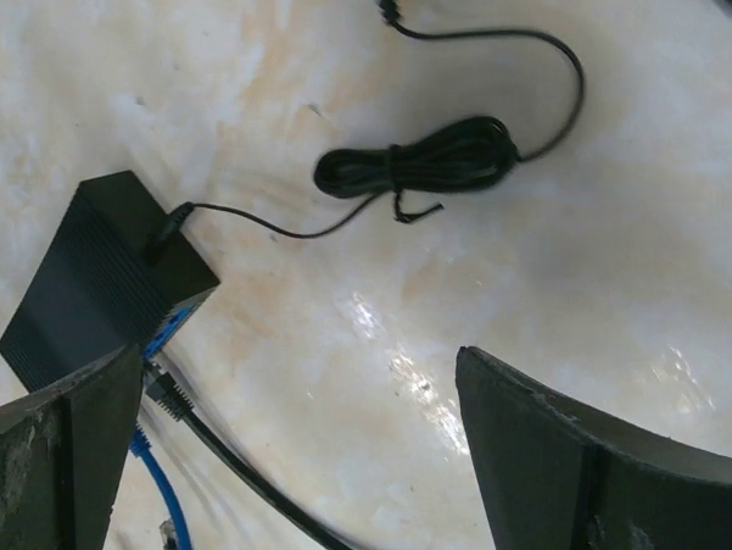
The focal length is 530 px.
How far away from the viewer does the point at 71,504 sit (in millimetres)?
97

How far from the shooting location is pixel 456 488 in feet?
0.67

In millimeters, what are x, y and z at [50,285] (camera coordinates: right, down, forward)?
(-149, 5, 234)

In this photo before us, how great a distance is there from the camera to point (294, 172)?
19.4 cm

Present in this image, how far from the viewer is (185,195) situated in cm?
21.8

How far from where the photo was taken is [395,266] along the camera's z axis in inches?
7.42

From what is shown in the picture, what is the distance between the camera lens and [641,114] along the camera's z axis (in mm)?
146

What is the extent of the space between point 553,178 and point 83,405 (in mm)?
137

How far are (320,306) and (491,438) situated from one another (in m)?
0.10

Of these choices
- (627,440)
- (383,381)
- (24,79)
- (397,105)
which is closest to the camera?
(627,440)

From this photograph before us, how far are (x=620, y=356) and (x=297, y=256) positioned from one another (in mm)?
115

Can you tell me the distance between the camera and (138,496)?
0.30 meters

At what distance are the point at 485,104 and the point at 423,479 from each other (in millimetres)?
142

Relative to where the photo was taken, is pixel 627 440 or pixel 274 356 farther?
pixel 274 356

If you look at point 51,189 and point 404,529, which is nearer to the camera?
point 404,529

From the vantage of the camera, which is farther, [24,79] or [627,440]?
[24,79]

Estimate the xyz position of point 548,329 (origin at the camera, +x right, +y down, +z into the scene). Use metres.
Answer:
(0.057, 0.017, 0.173)

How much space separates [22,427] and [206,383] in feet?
0.56

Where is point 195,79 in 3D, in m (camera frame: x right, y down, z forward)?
(-0.066, -0.076, 0.200)

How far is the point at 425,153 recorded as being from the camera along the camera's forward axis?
0.524ft

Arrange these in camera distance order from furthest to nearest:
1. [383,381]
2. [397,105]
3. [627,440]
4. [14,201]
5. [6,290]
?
[6,290]
[14,201]
[383,381]
[397,105]
[627,440]

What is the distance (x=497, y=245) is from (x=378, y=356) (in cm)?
6.3

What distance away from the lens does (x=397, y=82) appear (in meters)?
0.17
